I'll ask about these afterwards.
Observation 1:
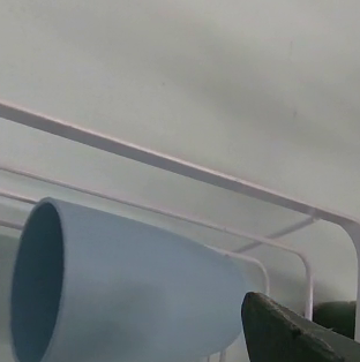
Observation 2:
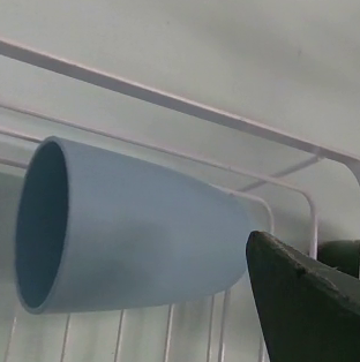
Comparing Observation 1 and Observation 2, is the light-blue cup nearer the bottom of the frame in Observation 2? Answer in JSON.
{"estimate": "no"}
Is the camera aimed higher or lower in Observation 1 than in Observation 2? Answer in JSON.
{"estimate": "higher"}
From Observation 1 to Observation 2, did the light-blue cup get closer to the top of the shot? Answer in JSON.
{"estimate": "yes"}
